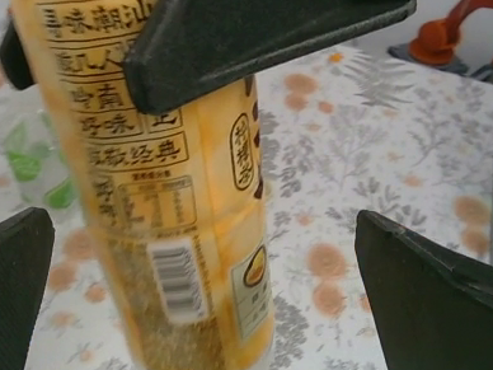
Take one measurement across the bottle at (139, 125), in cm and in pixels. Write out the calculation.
True size ~ 5.4 cm
Endpoints: (62, 147), (257, 94)
Size in the image = sqrt((257 - 62)**2 + (147 - 94)**2) = 202 px
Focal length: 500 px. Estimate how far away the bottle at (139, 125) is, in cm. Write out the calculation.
Depth = focal length * true size / size in the image = 500 * 5.4 / 202 = 13.4 cm
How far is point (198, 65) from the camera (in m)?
0.104
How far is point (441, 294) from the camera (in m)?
0.093
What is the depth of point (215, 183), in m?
0.138
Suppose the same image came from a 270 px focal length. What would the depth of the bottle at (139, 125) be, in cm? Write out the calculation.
Depth = focal length * true size / size in the image = 270 * 5.4 / 202 = 7.2 cm
